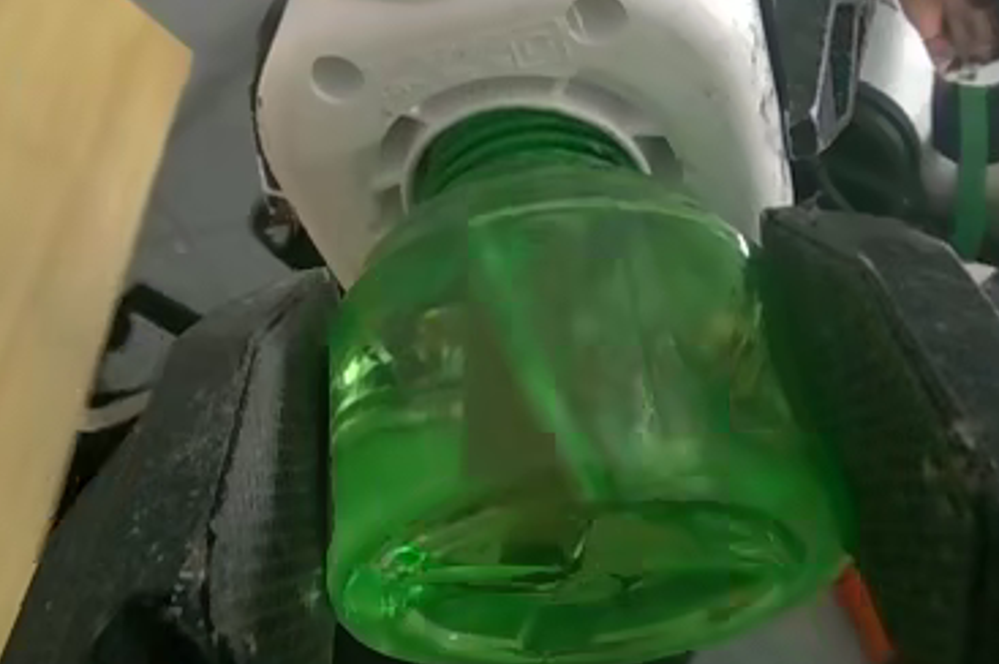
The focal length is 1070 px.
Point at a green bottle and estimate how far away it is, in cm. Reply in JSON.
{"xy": [581, 474], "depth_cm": 7.9}
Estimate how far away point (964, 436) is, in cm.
6.3
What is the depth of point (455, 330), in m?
0.088
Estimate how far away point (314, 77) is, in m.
0.109
